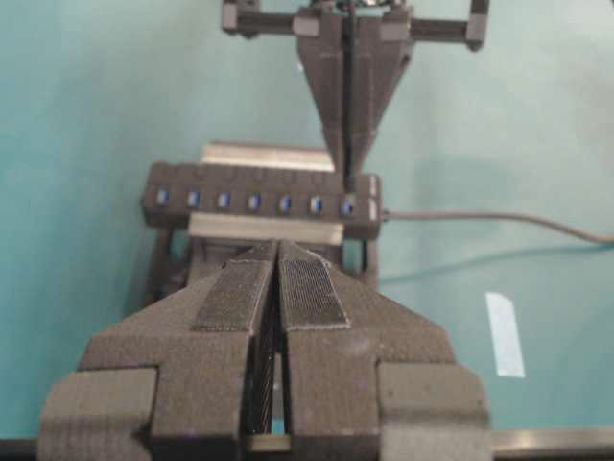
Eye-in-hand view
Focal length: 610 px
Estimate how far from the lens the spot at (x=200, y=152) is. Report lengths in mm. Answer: Roughly 474 millimeters
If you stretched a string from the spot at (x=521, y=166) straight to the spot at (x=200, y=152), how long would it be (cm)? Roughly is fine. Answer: Roughly 25 centimeters
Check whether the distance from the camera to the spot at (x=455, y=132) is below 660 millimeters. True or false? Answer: True
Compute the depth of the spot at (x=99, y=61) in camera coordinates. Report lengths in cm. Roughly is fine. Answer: Roughly 52 centimeters
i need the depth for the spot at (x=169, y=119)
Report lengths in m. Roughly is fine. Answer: Roughly 0.49 meters
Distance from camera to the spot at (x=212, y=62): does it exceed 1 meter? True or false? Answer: False
